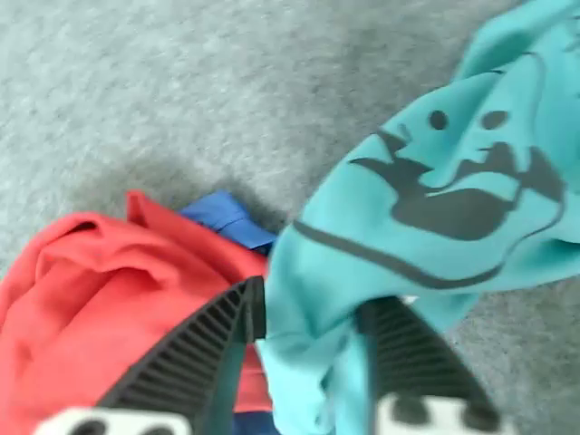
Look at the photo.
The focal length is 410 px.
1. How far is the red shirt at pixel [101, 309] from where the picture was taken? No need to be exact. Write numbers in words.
One hundred ninety-three millimetres
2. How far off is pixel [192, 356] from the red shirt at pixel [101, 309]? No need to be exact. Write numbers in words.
One hundred nineteen millimetres
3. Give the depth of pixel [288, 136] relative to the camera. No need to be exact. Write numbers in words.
Two hundred forty-eight millimetres
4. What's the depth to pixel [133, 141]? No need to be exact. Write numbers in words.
Two hundred sixty-nine millimetres
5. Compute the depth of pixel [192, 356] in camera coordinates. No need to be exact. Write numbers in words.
Ninety-four millimetres
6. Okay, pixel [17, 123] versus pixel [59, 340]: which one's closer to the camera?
Pixel [59, 340]
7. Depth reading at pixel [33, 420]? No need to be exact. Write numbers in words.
One hundred eighty-nine millimetres
